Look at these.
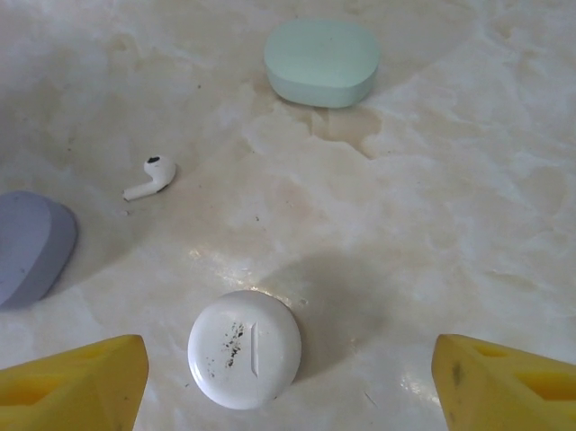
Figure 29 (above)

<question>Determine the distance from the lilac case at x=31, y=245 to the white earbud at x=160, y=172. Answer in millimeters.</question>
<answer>67</answer>
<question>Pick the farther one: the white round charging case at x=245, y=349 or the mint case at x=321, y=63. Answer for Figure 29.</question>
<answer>mint case</answer>
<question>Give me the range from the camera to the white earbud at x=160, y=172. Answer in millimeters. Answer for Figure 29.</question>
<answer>184</answer>
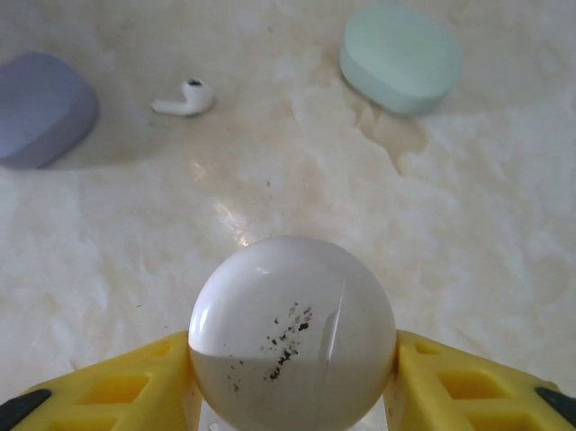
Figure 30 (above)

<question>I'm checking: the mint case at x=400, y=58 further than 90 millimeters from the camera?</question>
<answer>yes</answer>
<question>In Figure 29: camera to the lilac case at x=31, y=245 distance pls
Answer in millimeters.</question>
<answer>160</answer>
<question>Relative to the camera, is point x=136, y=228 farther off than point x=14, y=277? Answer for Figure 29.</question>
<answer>yes</answer>
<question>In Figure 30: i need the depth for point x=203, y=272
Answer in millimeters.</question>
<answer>170</answer>
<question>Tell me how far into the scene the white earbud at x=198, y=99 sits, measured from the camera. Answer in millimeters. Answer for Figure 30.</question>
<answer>178</answer>
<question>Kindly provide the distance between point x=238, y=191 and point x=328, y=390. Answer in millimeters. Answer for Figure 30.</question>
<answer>120</answer>
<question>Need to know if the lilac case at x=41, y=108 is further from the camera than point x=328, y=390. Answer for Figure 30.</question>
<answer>yes</answer>
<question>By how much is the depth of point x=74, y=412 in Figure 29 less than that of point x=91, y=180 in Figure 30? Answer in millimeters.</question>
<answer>113</answer>
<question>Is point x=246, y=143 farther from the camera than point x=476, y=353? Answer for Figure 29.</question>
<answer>yes</answer>
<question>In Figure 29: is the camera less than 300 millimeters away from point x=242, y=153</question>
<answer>yes</answer>
